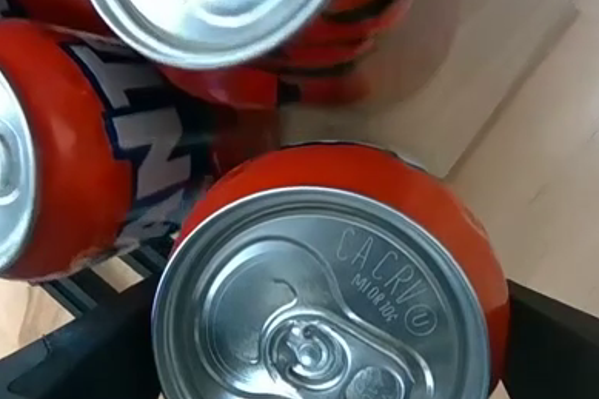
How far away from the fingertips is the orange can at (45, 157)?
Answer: I estimate 2.6 in.
